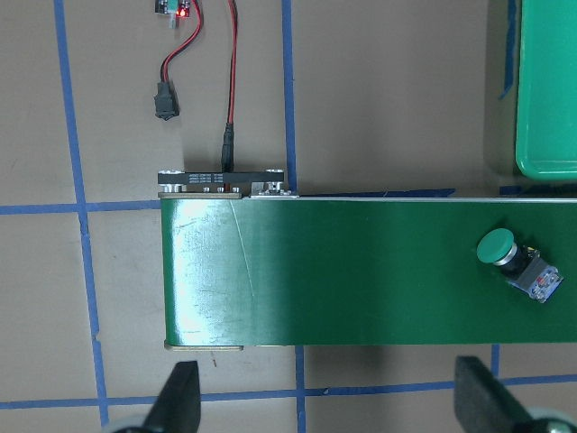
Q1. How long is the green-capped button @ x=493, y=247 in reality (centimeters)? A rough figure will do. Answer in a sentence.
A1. The physical length of the green-capped button @ x=493, y=247 comes to roughly 4 cm.

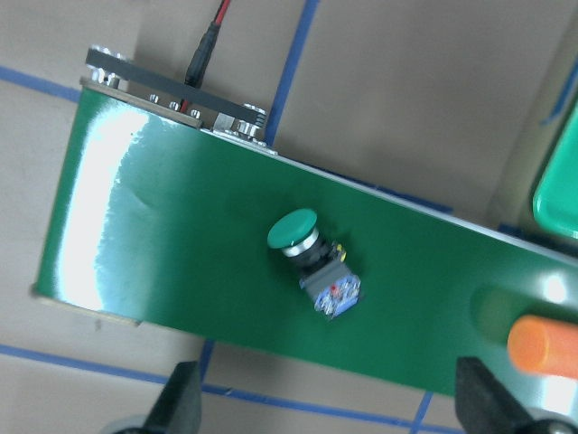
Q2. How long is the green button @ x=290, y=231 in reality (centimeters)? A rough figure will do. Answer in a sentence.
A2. The physical length of the green button @ x=290, y=231 comes to roughly 4 cm.

